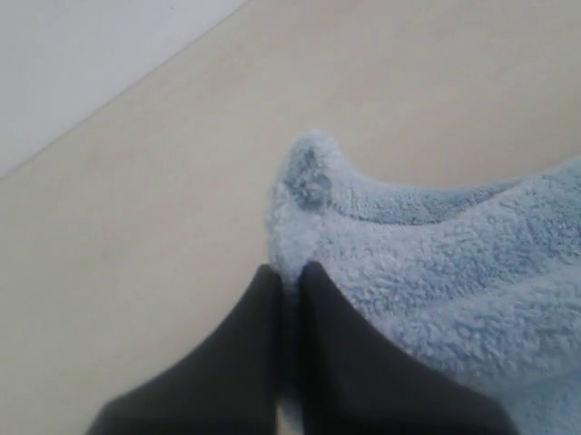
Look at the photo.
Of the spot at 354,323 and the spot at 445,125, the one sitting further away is the spot at 445,125.
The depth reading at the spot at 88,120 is 53.3 centimetres.
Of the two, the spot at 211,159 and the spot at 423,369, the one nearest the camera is the spot at 423,369.
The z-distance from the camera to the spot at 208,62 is 48.2 centimetres.
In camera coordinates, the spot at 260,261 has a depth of 33.6 centimetres.
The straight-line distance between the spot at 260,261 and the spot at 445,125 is 16.6 centimetres.
